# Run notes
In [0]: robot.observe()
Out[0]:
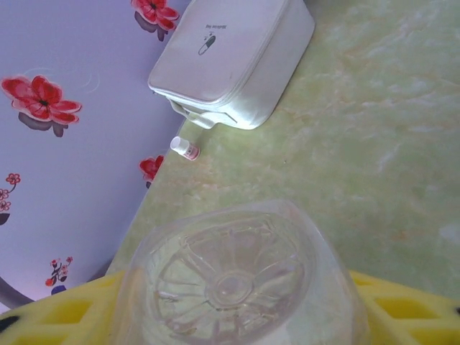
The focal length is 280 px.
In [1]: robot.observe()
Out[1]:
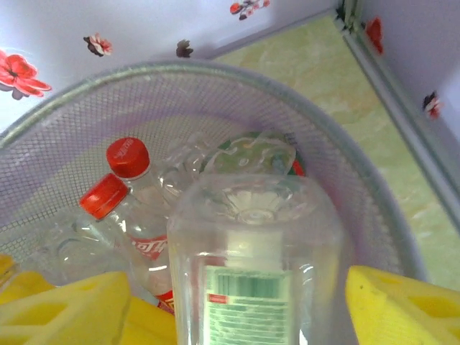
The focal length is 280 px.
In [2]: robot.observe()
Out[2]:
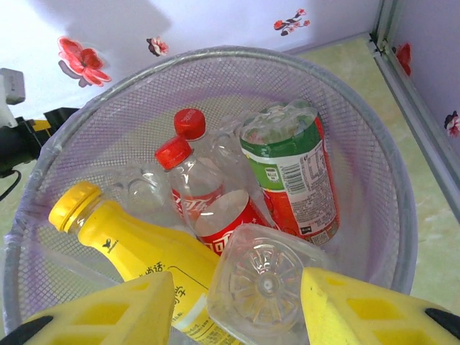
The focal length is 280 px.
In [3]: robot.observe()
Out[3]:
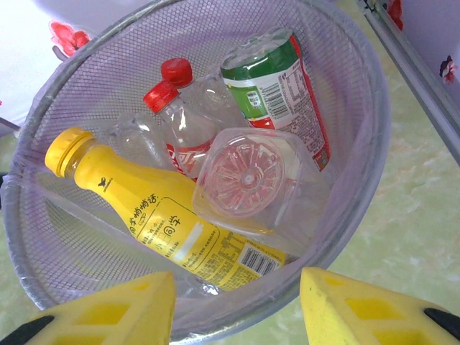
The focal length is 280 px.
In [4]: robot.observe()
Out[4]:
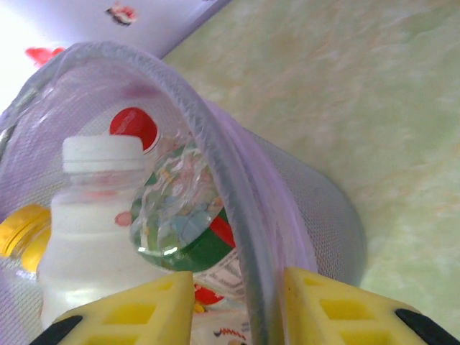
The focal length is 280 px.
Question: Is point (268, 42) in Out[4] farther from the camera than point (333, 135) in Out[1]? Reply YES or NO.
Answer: YES

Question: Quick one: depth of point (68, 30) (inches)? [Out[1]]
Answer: roughly 17.1 inches

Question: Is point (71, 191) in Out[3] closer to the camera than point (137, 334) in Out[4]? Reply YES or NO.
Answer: NO

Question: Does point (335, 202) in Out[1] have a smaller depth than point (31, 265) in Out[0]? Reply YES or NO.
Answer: YES

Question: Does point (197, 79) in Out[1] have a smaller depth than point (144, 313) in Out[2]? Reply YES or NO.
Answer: NO

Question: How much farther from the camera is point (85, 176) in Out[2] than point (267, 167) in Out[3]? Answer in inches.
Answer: 4.1 inches

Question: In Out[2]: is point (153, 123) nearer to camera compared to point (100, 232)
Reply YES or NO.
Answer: NO

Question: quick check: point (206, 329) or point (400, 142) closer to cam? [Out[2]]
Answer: point (206, 329)

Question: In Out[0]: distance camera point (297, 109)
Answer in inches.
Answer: roughly 16.7 inches

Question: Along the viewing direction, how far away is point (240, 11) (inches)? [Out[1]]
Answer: roughly 19.0 inches

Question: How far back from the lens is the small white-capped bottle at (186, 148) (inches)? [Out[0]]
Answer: roughly 19.6 inches

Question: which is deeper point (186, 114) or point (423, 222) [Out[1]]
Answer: point (423, 222)

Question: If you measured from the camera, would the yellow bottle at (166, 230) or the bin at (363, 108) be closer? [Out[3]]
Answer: the bin

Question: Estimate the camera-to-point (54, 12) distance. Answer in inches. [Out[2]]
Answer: roughly 18.4 inches

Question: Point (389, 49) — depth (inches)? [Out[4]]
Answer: roughly 12.6 inches

